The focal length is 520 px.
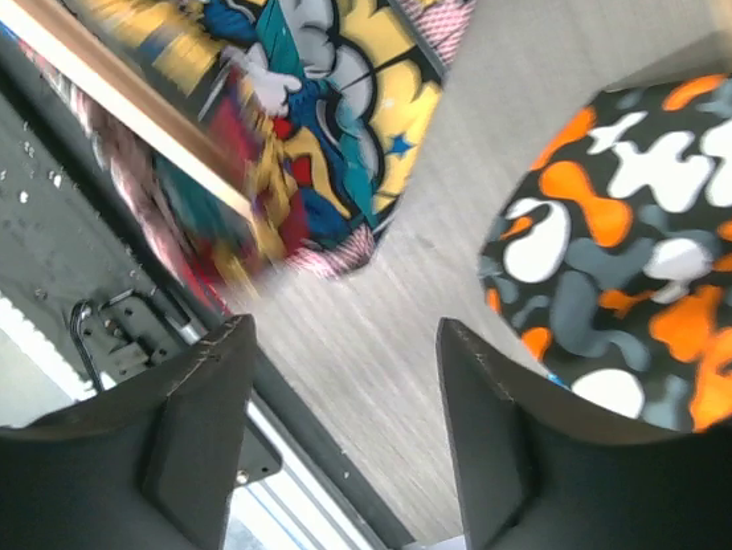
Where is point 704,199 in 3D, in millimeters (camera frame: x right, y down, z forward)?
(187, -42, 286)

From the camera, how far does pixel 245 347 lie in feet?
0.443

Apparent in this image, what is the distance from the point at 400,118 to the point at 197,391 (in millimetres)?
225

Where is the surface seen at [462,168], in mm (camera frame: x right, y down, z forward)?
(61, -67, 326)

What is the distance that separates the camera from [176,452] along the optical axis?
0.084m

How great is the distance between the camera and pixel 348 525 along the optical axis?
19.55 inches

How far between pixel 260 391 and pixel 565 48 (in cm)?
33.0

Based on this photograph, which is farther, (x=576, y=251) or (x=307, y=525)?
(x=307, y=525)

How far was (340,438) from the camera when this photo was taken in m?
0.440

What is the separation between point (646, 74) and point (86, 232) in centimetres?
36.8

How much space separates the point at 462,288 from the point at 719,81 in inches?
7.38

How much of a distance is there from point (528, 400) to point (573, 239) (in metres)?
0.252

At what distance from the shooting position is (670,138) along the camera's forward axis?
282 millimetres

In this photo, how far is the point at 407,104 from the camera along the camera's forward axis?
11.09 inches

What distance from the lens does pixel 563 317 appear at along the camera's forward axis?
299 millimetres

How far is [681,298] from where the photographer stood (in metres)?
0.261

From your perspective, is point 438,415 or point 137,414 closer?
point 137,414

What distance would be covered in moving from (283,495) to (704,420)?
1.170 ft

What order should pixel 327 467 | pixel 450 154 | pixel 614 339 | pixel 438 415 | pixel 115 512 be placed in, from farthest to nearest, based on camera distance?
pixel 327 467 > pixel 438 415 > pixel 450 154 > pixel 614 339 > pixel 115 512

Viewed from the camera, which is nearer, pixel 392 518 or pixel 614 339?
pixel 614 339

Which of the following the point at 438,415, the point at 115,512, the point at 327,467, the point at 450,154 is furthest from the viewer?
the point at 327,467

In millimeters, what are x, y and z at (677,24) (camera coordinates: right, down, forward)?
(172, -138, 284)

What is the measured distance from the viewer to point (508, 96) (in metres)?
0.304
